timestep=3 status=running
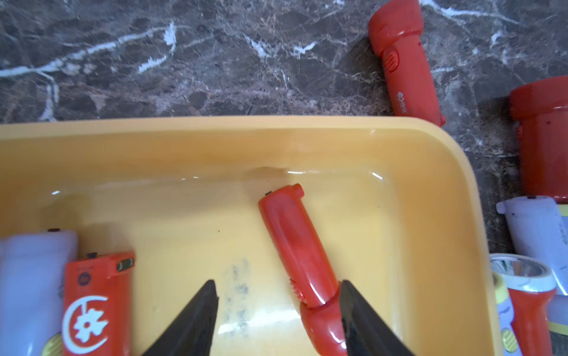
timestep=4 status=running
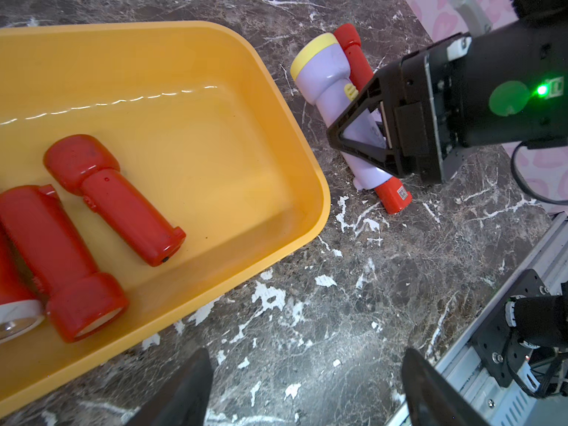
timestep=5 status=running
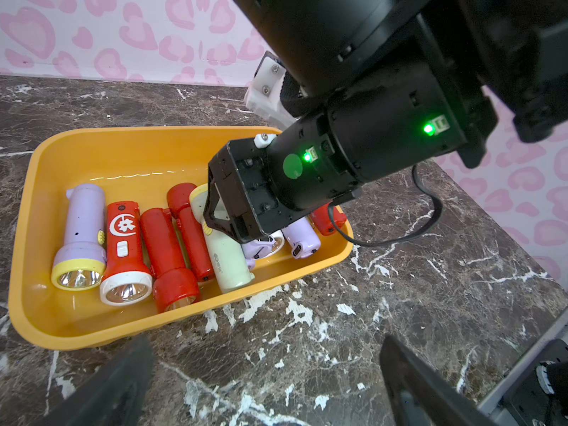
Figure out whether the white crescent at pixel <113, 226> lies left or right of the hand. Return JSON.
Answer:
{"estimate": "left"}
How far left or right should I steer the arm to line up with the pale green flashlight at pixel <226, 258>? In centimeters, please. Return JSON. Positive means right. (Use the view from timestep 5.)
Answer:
{"right_cm": -4.0}
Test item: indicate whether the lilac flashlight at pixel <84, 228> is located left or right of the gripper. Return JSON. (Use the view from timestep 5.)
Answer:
{"estimate": "left"}
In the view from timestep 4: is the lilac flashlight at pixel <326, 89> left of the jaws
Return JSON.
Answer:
{"estimate": false}
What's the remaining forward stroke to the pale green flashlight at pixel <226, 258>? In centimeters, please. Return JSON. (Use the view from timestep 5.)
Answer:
{"estimate_cm": 14.2}
